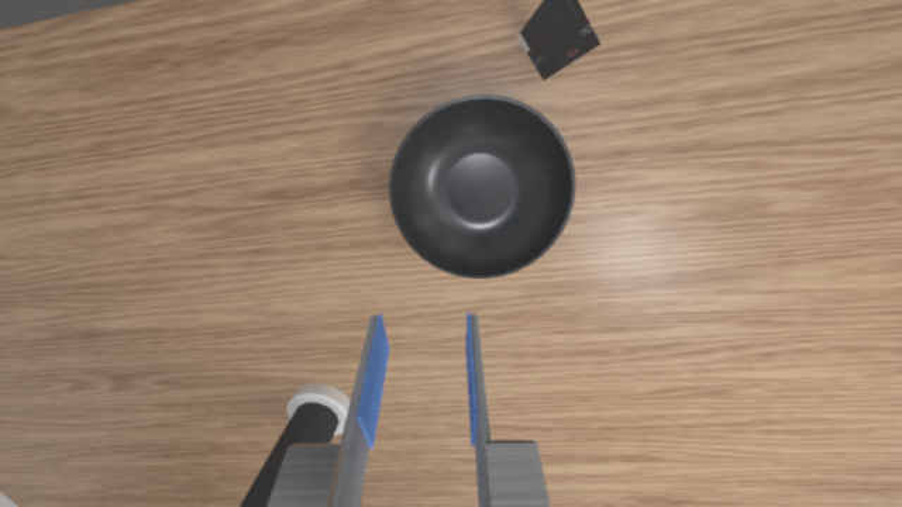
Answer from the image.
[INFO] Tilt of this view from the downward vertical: 25°
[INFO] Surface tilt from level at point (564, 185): 62°
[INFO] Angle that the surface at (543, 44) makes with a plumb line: 10°
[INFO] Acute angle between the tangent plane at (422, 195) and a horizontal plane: 37°
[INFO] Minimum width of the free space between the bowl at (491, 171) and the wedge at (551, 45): 32 mm
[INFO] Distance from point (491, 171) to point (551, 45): 107 mm
